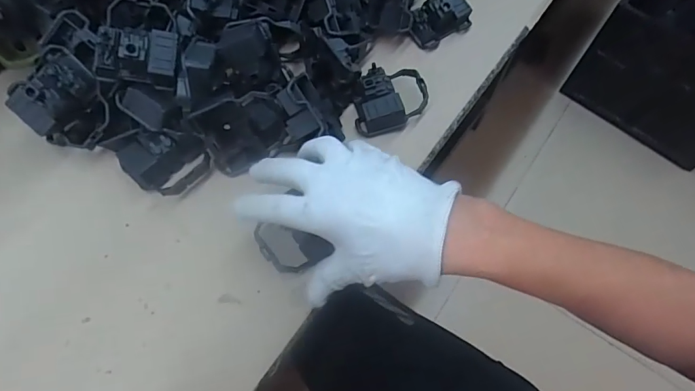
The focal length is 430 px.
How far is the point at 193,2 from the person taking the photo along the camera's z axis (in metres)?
0.374

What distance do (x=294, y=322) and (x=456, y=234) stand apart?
0.151m

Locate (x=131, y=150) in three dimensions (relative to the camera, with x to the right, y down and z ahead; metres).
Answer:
(-0.195, -0.041, 0.390)

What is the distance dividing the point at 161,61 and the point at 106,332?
22.4 centimetres

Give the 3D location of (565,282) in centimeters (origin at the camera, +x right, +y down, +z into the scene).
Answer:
(13.5, 5.4, 26.8)

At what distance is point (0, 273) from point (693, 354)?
0.526 m

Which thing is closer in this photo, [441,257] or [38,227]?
[441,257]

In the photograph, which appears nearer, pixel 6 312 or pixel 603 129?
pixel 6 312

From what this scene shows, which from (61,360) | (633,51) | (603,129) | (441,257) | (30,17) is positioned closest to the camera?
(441,257)

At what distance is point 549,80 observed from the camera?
4.300 feet

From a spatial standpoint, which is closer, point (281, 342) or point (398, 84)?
point (281, 342)

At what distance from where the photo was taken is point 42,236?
0.379 meters

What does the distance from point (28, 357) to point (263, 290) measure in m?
0.183

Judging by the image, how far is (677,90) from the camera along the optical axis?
1.099 metres

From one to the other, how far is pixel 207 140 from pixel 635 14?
1.149m

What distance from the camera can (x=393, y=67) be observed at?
0.470m

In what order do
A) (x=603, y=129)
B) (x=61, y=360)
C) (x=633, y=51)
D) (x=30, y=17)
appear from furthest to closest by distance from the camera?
(x=603, y=129) → (x=633, y=51) → (x=30, y=17) → (x=61, y=360)

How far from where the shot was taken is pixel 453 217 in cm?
27.3

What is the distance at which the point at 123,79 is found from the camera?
1.218ft

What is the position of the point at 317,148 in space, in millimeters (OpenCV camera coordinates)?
(-23, -36, 323)

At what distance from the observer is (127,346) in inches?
13.19

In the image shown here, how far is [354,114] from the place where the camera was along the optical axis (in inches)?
17.01

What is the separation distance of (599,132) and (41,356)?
4.739ft
